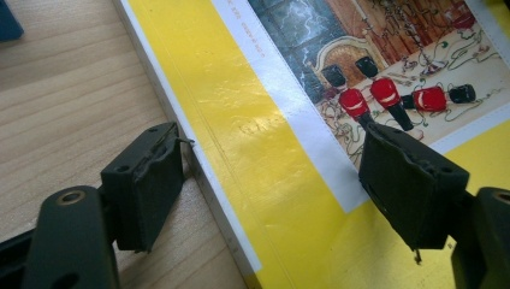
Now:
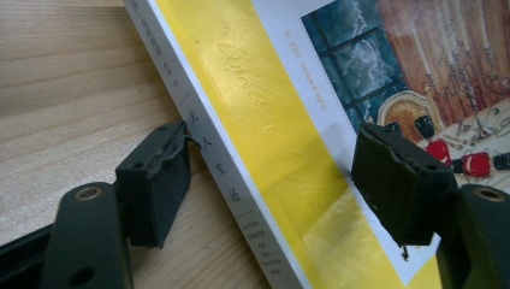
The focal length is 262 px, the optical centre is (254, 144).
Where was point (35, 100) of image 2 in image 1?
[59, 67]
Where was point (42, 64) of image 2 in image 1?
[64, 39]
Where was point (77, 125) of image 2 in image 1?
[91, 83]
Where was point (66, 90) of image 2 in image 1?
[83, 57]
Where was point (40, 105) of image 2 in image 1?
[63, 70]
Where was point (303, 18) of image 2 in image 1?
out of view
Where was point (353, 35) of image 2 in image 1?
out of view
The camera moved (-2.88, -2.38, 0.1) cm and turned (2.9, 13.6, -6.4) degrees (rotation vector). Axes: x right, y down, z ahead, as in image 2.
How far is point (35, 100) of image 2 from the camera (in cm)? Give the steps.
Match in image 1: (59, 67)
Lens distortion: small
Corrected for the turn = (59, 67) rotated by (-2.9, -13.6, 6.4) degrees = (-43, 34)
Parallax in x = -43 − 35 = -78 px
Pixels from centre = -43 − 254 = -297 px
Depth = (focal length × move right − pixels from centre × move ahead) / parallax = (262 × (-2.88) − (-297) × 0.1) / (-78) = (-754.56 − (-29.7)) / (-78) = -724.86 / (-78) = 9.3 cm
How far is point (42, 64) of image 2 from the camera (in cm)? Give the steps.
Match in image 1: (64, 39)
Lens distortion: small
Corrected for the turn = (64, 39) rotated by (-2.9, -13.6, 6.4) degrees = (-29, 3)
Parallax in x = -29 − 42 = -71 px
Pixels from centre = -29 − 254 = -283 px
Depth = (focal length × move right − pixels from centre × move ahead) / parallax = (262 × (-2.88) − (-283) × 0.1) / (-71) = (-754.56 − (-28.3)) / (-71) = -726.26 / (-71) = 10.2 cm
